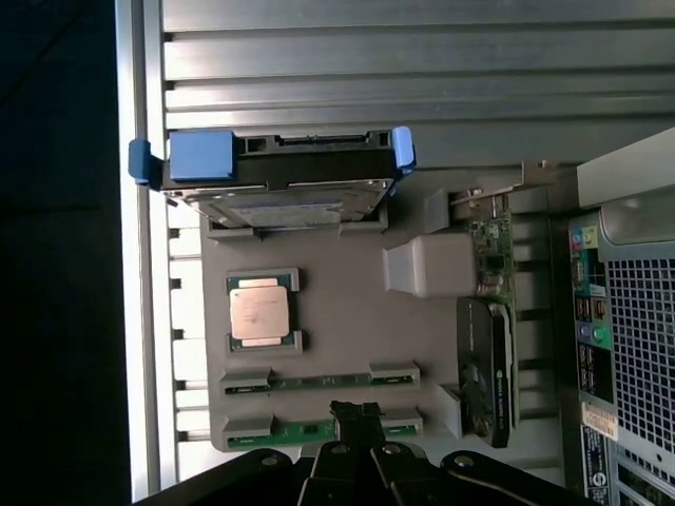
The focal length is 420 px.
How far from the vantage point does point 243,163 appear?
174 millimetres

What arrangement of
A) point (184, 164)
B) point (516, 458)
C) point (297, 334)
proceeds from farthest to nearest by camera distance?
point (516, 458), point (297, 334), point (184, 164)

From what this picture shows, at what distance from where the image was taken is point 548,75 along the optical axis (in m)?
0.346

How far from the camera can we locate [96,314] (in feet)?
3.711

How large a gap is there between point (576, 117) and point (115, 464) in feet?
4.300

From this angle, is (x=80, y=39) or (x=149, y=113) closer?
(x=149, y=113)

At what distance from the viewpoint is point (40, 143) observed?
114.8cm

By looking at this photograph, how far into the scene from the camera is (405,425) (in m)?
0.300

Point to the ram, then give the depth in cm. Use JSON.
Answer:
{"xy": [283, 430], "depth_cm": 30.6}

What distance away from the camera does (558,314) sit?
0.327 metres

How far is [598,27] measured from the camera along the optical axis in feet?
1.144

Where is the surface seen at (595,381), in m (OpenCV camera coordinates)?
(0.186, 0.089, 0.296)

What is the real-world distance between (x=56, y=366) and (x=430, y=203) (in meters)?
1.217

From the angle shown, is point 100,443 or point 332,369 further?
point 100,443

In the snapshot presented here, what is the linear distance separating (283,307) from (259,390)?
0.061 metres

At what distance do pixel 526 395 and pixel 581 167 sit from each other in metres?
0.182

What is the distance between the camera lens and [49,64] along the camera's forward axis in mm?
1161

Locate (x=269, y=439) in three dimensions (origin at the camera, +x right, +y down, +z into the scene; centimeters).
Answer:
(-4.8, 12.9, 29.5)
